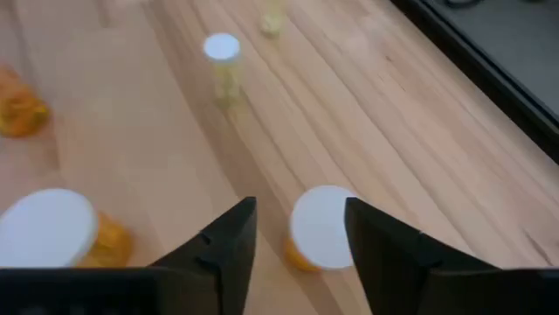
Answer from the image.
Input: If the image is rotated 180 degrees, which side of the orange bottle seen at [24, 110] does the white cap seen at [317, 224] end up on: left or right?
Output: left
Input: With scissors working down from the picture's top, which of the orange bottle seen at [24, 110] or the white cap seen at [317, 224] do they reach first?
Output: the orange bottle
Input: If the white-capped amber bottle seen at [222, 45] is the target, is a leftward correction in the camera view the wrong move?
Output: no
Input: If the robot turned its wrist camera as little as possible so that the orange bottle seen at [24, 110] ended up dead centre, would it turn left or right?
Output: left
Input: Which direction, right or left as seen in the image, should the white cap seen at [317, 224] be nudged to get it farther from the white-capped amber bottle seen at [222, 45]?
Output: right
